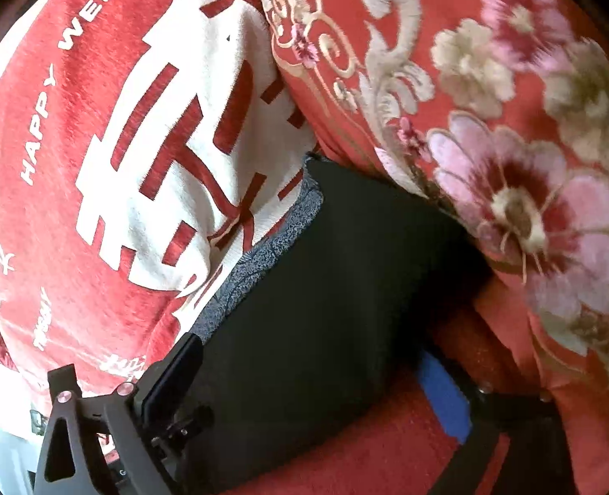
Estimate depth: the spot at (107, 266). Roughly is fine. -> 0.26 m
How far is the spot at (224, 170) from where the picture was taken? Roughly is fine. -> 0.23 m
Determine whether the spot at (263, 291) is positioned farther from the camera than the spot at (104, 255). True or false? -> false
